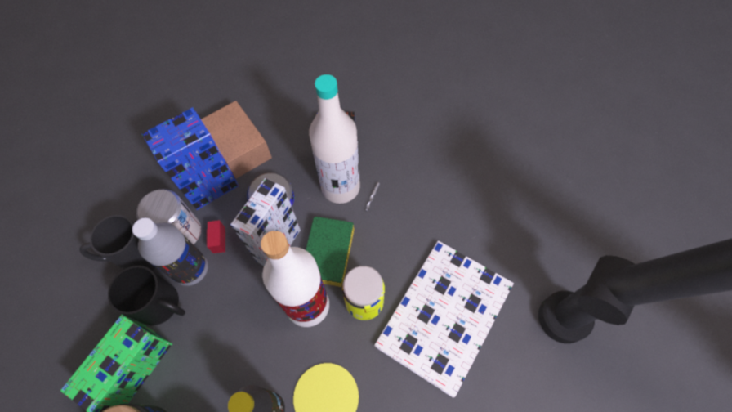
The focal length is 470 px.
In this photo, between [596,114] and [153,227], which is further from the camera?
[596,114]

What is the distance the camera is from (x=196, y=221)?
856 mm

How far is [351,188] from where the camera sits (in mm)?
862

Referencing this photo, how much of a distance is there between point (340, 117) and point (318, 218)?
0.734ft

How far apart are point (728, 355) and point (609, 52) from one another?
654 mm

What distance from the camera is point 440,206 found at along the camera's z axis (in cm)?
89.3

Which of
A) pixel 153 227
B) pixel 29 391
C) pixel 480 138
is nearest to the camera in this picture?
pixel 153 227

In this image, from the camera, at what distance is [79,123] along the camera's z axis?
99.2 cm

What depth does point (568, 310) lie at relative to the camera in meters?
0.72

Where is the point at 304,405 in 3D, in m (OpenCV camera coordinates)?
(-0.098, 0.316, 0.743)

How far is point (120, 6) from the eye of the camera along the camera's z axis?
3.735 ft

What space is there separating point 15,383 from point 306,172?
603mm

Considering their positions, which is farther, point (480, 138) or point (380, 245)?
point (480, 138)

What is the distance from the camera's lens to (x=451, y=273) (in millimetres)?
819

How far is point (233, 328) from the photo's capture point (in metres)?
0.80

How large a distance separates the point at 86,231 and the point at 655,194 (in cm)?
108.5

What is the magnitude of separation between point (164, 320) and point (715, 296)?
3.115 feet

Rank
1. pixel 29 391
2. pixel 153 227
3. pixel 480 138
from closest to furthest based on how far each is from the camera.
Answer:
1. pixel 153 227
2. pixel 29 391
3. pixel 480 138

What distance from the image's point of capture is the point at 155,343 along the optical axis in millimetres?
740

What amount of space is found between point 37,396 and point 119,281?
22.8 centimetres

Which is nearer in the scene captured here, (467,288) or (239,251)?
(467,288)

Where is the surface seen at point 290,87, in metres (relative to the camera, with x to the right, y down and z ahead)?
(-0.165, -0.260, 1.023)

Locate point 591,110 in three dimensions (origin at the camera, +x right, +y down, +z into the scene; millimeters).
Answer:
(474, -200, 982)
